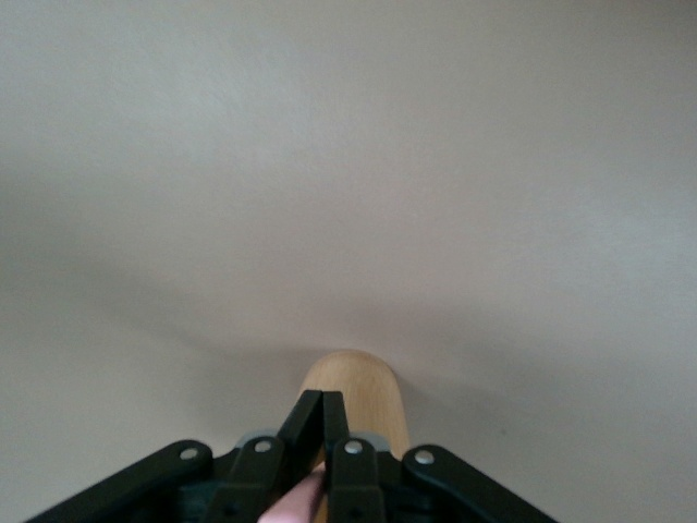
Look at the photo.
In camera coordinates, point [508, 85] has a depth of 30.2cm.
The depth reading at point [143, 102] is 31.2cm.
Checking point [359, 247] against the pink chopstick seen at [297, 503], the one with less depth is the pink chopstick seen at [297, 503].
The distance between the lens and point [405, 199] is 31.7cm.
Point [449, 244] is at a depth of 32.2cm.
